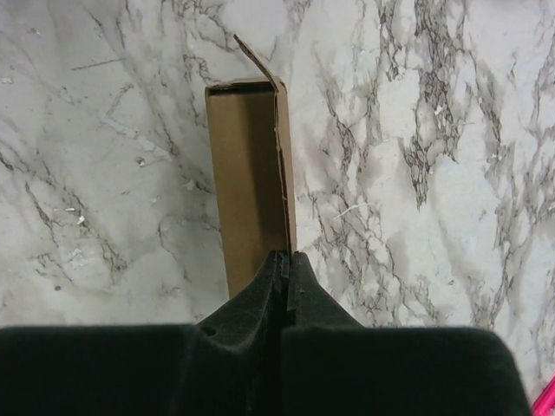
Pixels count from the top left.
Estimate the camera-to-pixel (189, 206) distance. ~28.8 cm.
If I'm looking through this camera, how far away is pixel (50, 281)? ~27.6 cm.
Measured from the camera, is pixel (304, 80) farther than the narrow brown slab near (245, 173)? Yes.
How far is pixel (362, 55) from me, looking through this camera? ~29.1 cm.
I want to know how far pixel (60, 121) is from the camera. ~25.0 cm.
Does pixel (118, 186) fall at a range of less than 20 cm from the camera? No.
